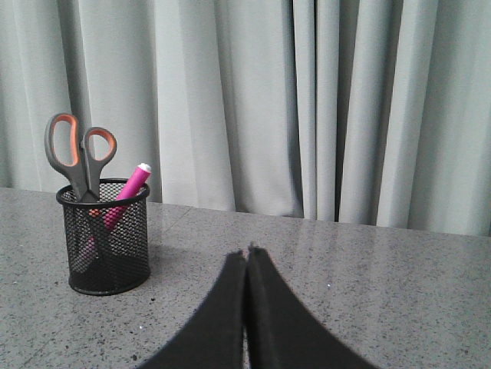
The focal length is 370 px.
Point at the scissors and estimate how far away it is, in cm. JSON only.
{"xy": [82, 173], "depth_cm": 39.7}
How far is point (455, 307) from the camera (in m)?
0.375
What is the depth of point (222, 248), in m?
0.490
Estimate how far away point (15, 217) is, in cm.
56.1
